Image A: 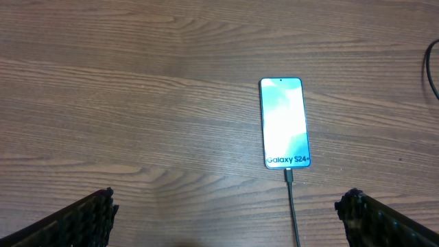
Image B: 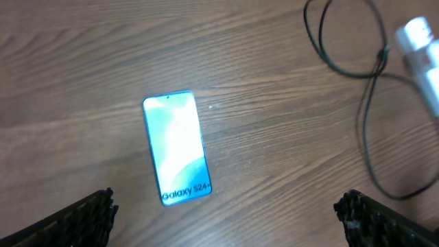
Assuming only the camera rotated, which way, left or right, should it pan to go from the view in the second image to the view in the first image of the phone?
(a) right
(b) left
(b) left
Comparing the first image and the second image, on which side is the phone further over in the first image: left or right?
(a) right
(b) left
(a) right
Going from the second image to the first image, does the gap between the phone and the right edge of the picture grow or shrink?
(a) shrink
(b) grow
(a) shrink
